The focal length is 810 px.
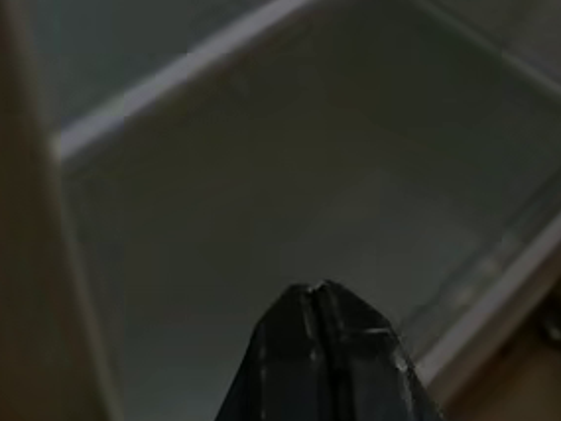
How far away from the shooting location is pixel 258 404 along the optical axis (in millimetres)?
81

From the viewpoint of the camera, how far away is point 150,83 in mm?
263

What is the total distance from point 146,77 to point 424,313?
0.285 metres

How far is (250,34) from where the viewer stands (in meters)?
0.285

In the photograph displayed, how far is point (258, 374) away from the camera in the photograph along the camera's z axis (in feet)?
0.279

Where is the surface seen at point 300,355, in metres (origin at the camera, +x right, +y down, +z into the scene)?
(0.002, 0.016, 0.087)

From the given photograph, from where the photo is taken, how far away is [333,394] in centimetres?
8.1

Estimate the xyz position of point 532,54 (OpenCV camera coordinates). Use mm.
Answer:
(189, -117, 603)

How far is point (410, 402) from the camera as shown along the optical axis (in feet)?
0.263

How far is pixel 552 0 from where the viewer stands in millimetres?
566

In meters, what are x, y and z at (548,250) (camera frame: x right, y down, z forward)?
(0.174, 0.026, 0.523)

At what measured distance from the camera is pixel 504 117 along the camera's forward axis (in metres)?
0.593

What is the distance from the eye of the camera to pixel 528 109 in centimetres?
59.8
